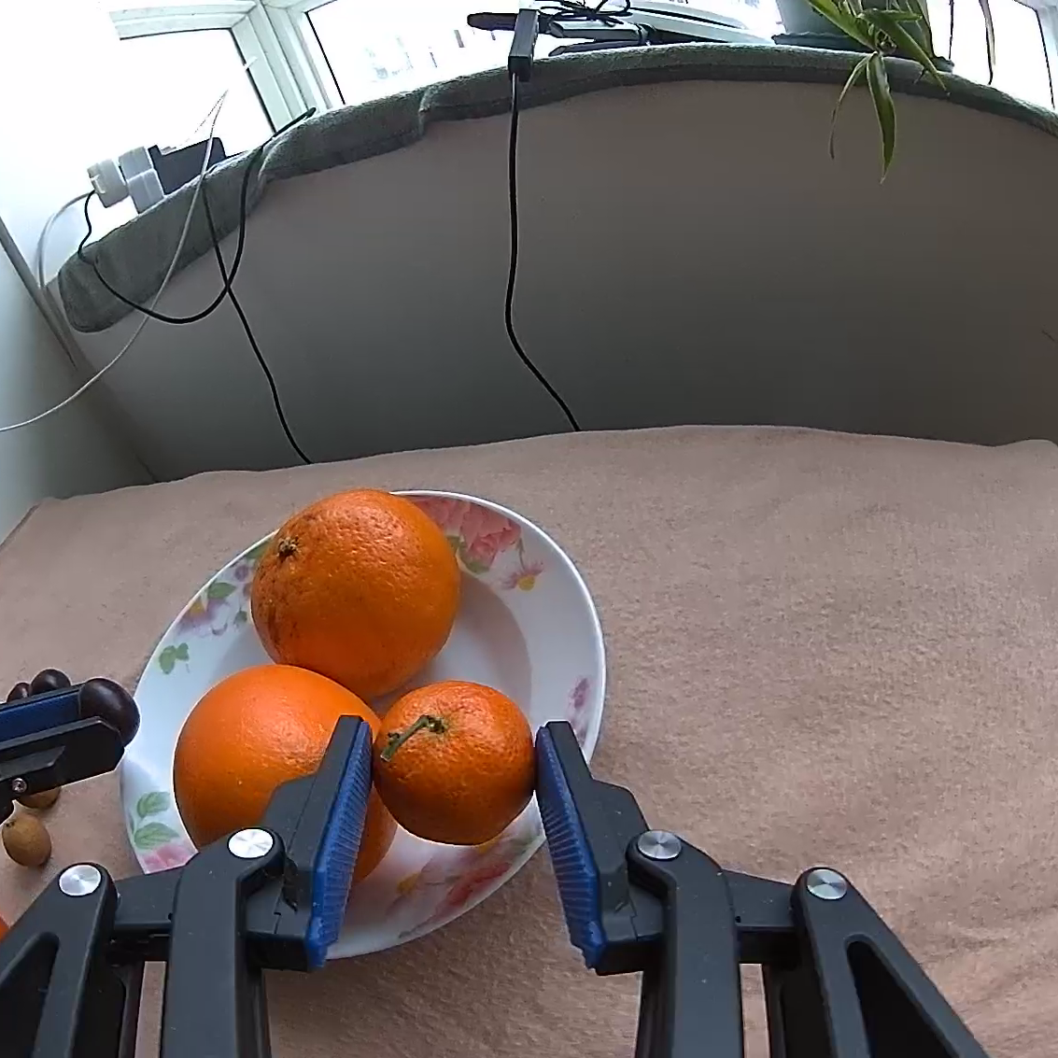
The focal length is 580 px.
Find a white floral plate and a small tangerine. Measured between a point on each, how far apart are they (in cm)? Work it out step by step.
White floral plate: at (566, 617), depth ≈ 17.4 cm
Small tangerine: at (456, 762), depth ≈ 11.3 cm
Gap across the image ≈ 4.4 cm
Depth gap = 17.4 - 11.3 = 6.1 cm
Total distance = √(gap across the image² + depth gap²) = √(4.4² + 6.1²) = 7.5 cm
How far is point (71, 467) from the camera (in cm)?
53.0
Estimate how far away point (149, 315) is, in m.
0.44
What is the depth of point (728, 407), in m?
0.37
